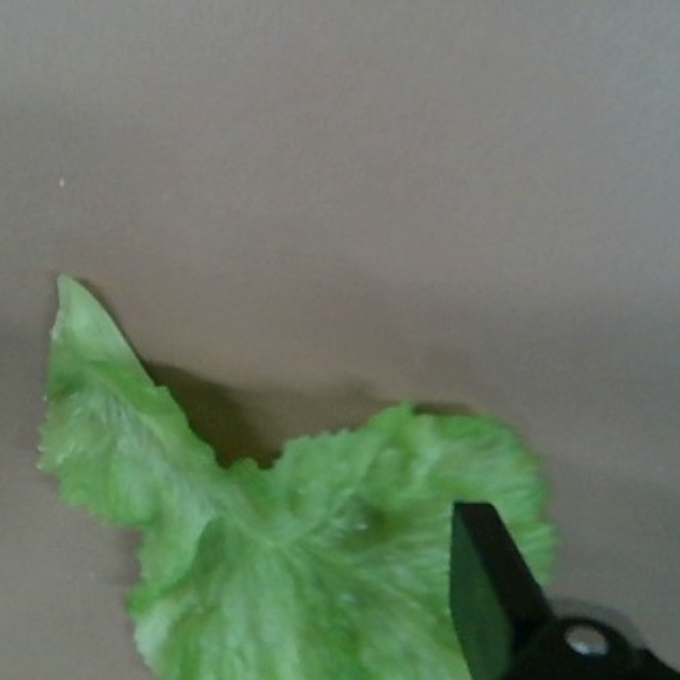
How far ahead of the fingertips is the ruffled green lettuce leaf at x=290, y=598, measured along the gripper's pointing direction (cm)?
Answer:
6.2 centimetres
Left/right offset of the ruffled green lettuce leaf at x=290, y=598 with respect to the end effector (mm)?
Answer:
Right 16 millimetres
